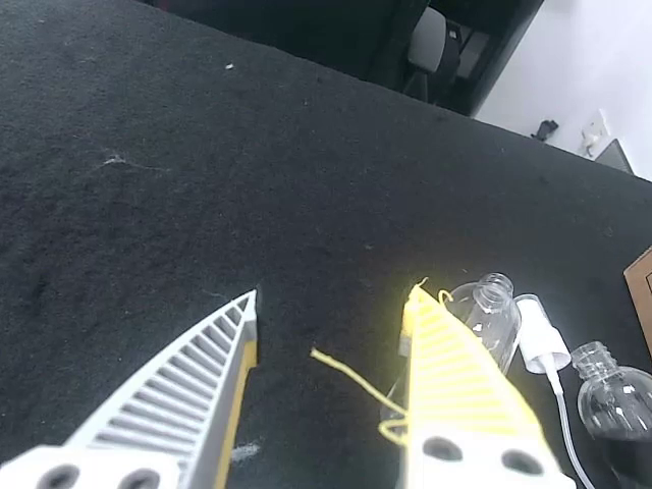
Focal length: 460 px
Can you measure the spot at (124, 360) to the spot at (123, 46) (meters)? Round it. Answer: About 0.32 m, straight-line.
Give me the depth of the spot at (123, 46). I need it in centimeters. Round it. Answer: I'd say 42 cm.
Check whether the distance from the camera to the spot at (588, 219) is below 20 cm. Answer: No
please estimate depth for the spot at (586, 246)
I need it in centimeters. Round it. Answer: 37 cm from the camera.
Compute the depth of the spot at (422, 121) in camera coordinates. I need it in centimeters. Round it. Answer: It's about 45 cm away.
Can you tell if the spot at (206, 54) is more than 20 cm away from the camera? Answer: Yes
